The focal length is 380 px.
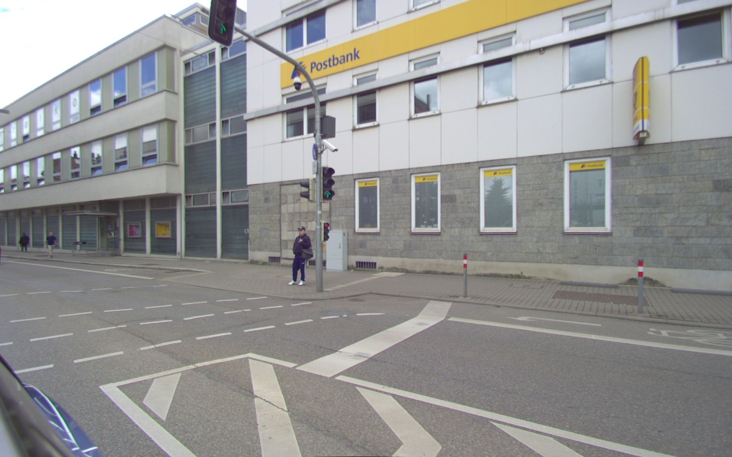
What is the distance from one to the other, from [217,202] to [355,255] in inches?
379

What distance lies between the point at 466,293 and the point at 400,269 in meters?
4.03

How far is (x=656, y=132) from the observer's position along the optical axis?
9107 mm

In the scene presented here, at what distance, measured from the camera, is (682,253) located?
8.84 metres

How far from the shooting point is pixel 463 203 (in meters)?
11.7

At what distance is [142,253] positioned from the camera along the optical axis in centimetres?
2411

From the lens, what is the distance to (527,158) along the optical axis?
35.2ft

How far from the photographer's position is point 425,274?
12446 millimetres

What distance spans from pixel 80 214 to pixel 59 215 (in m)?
9.28

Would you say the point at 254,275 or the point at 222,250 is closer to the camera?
the point at 254,275

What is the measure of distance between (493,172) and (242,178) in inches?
488

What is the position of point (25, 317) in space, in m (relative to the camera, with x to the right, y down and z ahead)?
(-6.35, 1.66, 7.22)

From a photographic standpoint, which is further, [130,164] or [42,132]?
[42,132]

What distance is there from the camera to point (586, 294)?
8.70 meters

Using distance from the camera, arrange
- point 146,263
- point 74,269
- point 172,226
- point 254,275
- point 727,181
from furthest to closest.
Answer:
point 172,226
point 146,263
point 74,269
point 254,275
point 727,181

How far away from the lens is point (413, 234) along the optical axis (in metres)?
12.6

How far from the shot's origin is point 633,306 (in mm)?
7432

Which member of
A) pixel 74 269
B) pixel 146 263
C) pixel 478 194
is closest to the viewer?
pixel 478 194

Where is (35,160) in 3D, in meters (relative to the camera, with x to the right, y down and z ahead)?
(-27.54, -5.50, 32.23)

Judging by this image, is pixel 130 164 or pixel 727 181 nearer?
pixel 727 181

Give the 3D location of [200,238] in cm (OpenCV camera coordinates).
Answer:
(-871, 58, 2073)

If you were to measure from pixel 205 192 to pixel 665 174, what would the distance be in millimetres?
19418

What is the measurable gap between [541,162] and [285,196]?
32.0 ft
